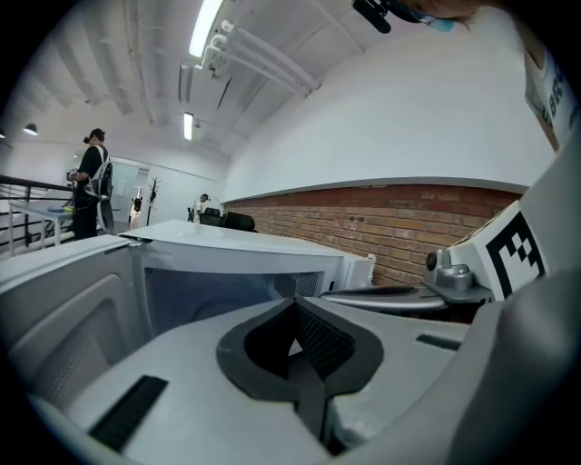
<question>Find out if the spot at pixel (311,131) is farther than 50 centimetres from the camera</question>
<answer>Yes.</answer>
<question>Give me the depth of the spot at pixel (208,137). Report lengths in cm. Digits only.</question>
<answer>318.8</answer>
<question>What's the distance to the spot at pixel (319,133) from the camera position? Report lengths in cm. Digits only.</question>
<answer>112.2</answer>
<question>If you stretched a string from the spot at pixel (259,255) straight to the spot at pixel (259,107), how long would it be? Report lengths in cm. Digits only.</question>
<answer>308.8</answer>
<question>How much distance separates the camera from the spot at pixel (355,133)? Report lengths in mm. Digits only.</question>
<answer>831</answer>
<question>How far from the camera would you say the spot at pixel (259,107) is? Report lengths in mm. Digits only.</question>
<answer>2060</answer>
